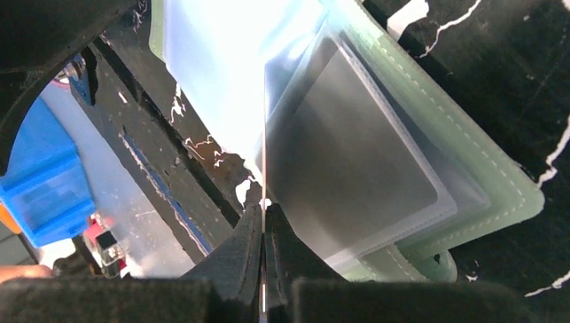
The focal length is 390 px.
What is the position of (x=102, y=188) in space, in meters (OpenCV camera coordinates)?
(-0.262, 0.039, 0.538)

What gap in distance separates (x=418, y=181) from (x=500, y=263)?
34mm

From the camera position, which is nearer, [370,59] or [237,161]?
[370,59]

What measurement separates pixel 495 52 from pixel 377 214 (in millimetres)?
65

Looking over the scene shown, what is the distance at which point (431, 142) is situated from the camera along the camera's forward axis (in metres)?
0.109

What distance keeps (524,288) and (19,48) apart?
21.8 cm

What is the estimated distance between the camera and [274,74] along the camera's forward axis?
0.138 metres

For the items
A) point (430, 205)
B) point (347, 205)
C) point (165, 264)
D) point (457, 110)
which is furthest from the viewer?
point (165, 264)

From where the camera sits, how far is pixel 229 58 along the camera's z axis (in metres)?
0.151

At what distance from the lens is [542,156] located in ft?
0.305

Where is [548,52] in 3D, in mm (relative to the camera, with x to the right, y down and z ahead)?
(55, -23, 82)

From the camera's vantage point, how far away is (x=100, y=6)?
6.93 inches

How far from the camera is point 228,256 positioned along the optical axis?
9.0 centimetres

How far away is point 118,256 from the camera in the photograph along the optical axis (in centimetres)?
74.7

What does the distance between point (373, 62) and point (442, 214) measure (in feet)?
0.163

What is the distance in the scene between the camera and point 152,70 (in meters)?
0.226

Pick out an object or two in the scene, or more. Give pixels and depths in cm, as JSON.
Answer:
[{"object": "grey rectangle", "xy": [355, 156], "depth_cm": 13.2}]
